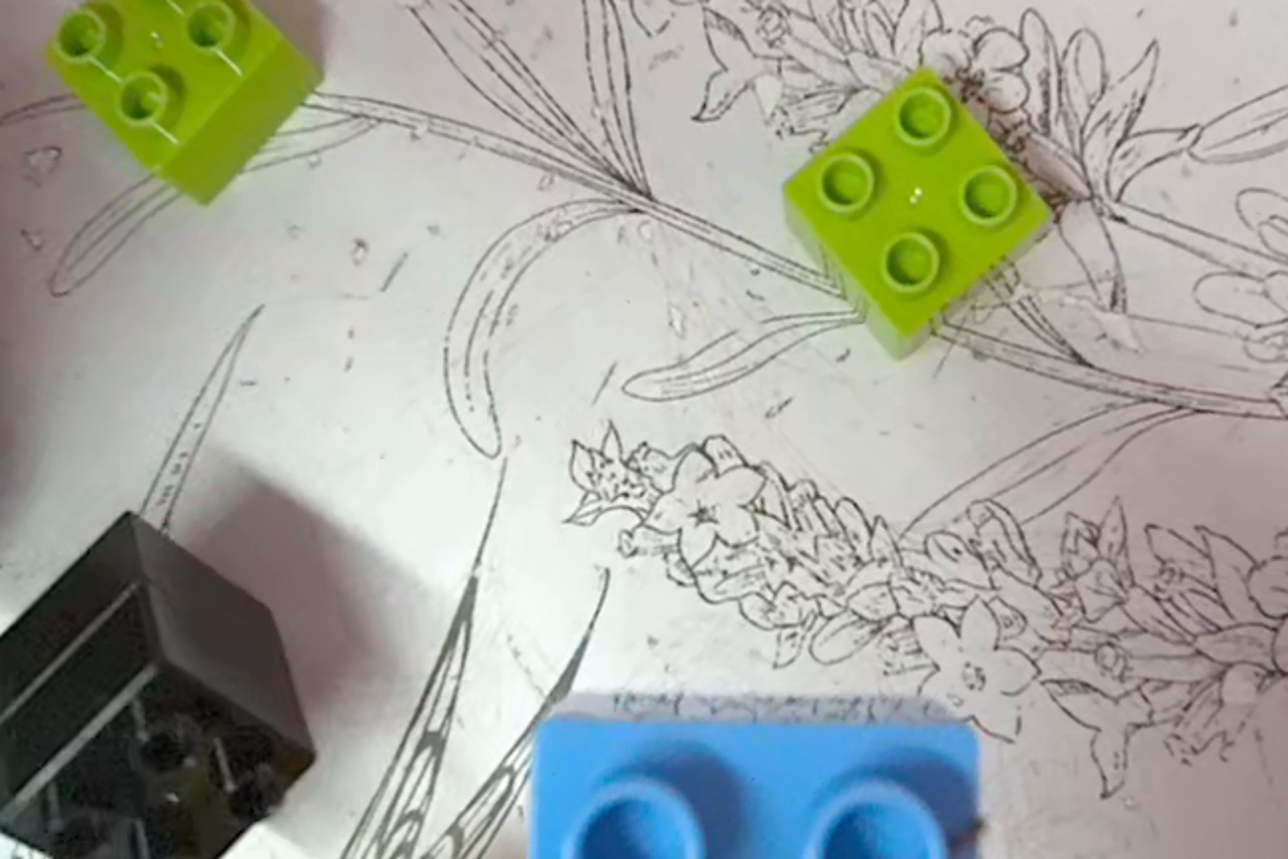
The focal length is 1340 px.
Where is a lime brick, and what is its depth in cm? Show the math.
Position in the image: (919, 209)
Edges: (837, 276), (994, 139)
Apparent size = sqrt((994 - 837)**2 + (276 - 139)**2) = 208 px
Real size ~ 3.3 cm
Distance = focal length * real size / apparent size = 1340 * 3.3 / 208 = 21.3 cm
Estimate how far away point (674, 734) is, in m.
0.091
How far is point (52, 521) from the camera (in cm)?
24.0
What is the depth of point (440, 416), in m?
0.238
